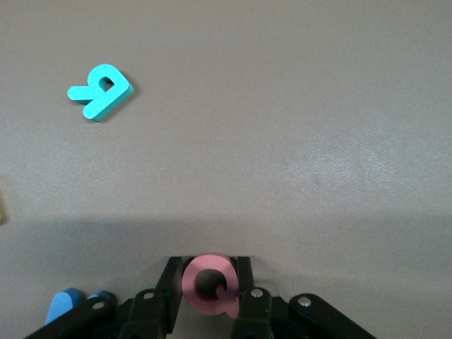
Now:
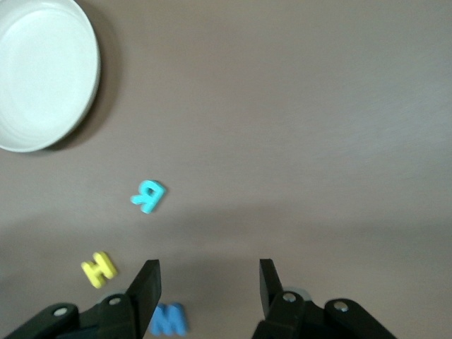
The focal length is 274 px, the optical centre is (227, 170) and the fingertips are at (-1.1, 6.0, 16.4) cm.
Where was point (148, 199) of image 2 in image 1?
[100, 97]
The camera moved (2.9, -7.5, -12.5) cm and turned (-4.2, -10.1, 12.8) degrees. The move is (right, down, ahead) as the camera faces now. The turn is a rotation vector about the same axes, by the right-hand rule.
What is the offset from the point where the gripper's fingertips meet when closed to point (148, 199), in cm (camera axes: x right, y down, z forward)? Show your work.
Match in image 1: (100, 97)
Lens distortion: small
Corrected for the turn = (100, 97) rotated by (4.2, 10.1, -12.8) degrees = (139, 104)
Parallax in y = 104 - 199 = -95 px
Pixels from centre = 104 - 170 = -66 px
Depth = (focal length * move down - pixels from centre * move ahead) / parallax = (274 * (-7.5) - (-66) * (-12.5)) / (-95) = (-2055 - 825) / (-95) = -2880 / (-95) = 30.3 cm
Right of the camera = (x - centre x) * depth / focal length = (148 - 227) * 30.3 / 274 = -8.7 cm
Down from the camera = (y - centre y) * depth / focal length = (199 - 170) * 30.3 / 274 = 3.2 cm
Offset = (right, down, depth) - fingertips = (-8.7, 3.2, 30.3) - (-1.1, 6.0, 16.4) = (-7.6, -2.8, 13.9) cm
If I closed now, would that point be between the fingertips? no
